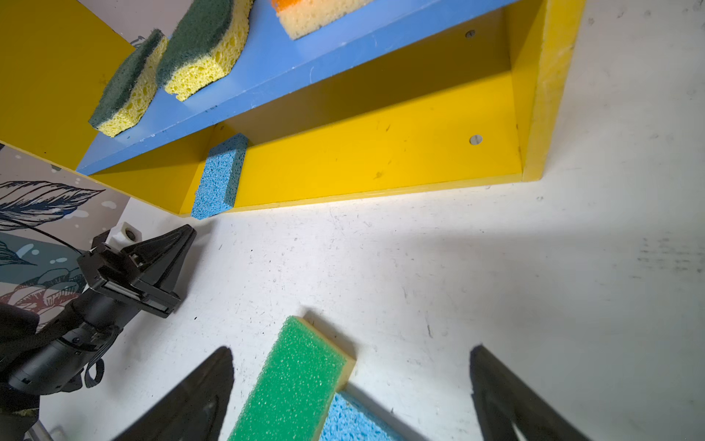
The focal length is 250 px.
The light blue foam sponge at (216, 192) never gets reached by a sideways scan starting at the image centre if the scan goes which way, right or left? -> right
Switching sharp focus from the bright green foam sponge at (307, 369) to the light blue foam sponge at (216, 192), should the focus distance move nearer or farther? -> farther
